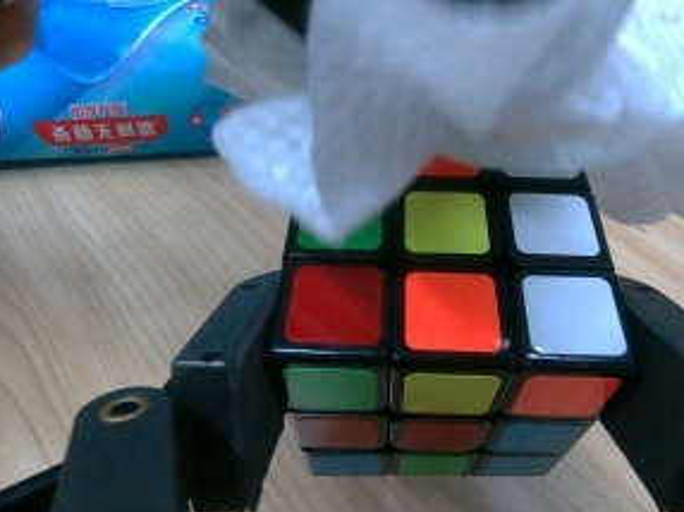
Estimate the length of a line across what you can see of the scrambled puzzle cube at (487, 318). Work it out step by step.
Actual span ≈ 5.4 cm
Edge pixels: (276, 318), (623, 318)
Span in pixels = 623 − 276 = 347 px
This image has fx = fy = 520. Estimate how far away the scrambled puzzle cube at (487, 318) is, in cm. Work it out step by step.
Depth = focal length × actual span / span in pixels = 520 × 5.4 / 347 = 8.1 cm
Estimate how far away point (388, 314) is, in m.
0.081
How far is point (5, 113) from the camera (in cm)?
24.0
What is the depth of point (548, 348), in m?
0.078
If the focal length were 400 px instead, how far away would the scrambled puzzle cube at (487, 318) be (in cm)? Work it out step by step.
Depth = focal length × actual span / span in pixels = 400 × 5.4 / 347 = 6.2 cm
